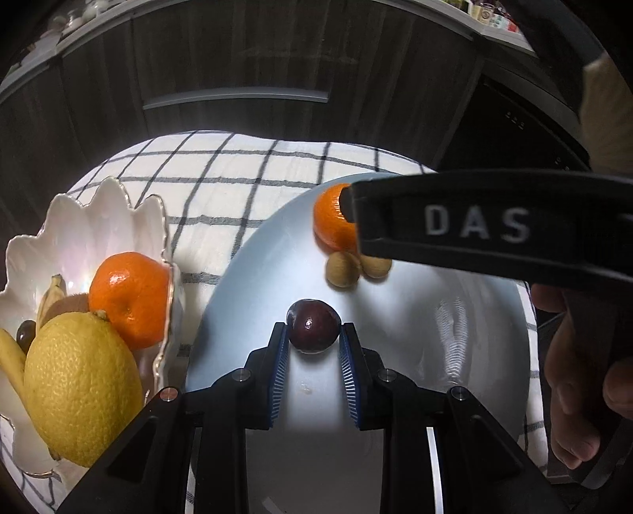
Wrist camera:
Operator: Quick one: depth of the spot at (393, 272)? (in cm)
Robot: About 17.5 cm
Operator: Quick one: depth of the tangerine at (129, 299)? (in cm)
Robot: About 7.8 cm
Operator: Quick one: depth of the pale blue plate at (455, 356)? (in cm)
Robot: About 14.3 cm
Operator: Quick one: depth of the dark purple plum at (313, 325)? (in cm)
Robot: About 11.0 cm
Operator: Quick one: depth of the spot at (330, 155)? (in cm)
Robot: About 25.7 cm
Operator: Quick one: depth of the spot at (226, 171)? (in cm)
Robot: About 22.3 cm
